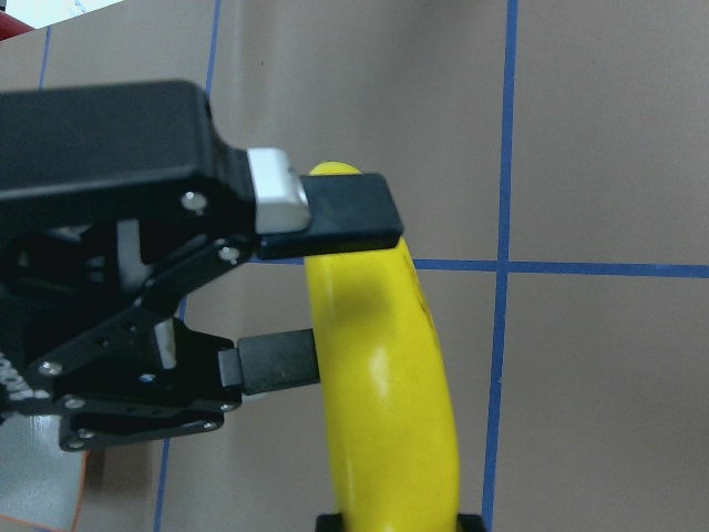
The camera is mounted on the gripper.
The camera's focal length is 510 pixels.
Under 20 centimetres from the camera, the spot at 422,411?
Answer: yes
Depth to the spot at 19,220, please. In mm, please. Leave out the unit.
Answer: 110
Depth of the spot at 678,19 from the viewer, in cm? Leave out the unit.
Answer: 43.1
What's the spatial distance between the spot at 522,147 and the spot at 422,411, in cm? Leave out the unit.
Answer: 38.2
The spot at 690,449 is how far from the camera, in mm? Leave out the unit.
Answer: 389
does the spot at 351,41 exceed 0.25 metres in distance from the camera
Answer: yes
